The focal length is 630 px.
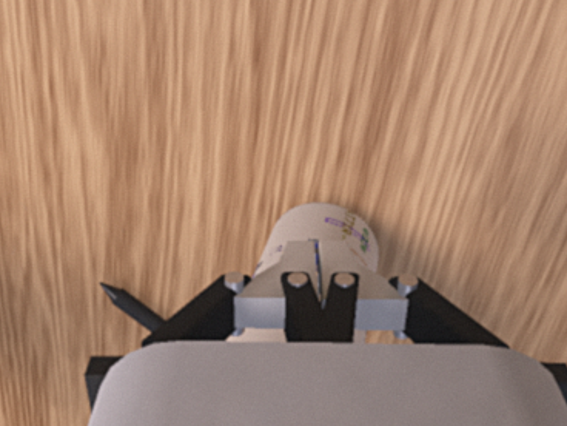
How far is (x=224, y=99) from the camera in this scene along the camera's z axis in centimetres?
28.6

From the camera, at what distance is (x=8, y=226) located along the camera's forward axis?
360 mm

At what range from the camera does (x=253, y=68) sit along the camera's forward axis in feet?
0.90

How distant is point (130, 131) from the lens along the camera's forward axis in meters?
0.31

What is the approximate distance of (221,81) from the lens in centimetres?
28.1

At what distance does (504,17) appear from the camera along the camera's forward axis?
23.9cm

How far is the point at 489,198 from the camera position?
0.28m

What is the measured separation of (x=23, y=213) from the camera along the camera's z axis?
1.156 feet
